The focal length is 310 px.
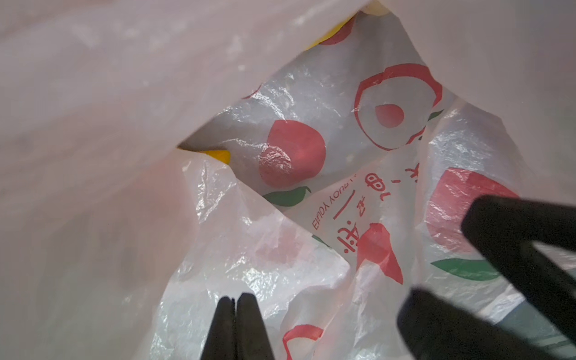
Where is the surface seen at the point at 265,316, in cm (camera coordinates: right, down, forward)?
(-1.3, 6.4, 16.6)

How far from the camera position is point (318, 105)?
0.798 ft

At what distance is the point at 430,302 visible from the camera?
0.077 meters

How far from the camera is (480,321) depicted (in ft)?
0.236

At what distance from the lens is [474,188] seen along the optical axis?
194mm

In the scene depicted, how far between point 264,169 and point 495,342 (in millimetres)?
173

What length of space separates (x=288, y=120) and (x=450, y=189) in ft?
0.359

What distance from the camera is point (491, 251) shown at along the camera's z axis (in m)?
0.107

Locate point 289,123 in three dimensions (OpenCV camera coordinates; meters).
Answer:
(-0.001, -0.041, 0.232)

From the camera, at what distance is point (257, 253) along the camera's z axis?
0.163 m

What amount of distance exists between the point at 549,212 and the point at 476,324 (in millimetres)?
40

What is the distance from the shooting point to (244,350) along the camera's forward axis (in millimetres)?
74

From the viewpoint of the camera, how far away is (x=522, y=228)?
9.7cm

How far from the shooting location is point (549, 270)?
10.2cm

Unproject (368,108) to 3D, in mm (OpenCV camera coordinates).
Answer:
(64, -57, 263)
